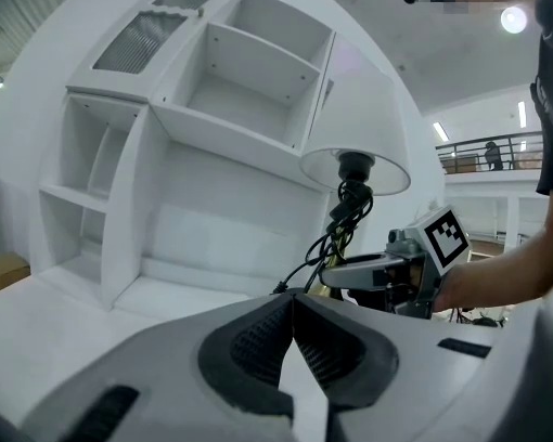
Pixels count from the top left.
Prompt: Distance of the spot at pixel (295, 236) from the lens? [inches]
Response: 27.5 in.

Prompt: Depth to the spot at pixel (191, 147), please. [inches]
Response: 20.7 in.

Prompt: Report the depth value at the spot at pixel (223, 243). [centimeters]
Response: 60.1 cm.

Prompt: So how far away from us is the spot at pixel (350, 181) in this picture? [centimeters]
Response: 20.0 cm.

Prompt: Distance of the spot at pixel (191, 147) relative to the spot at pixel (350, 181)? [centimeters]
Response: 56.0 cm.

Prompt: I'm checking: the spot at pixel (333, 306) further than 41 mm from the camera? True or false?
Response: True.

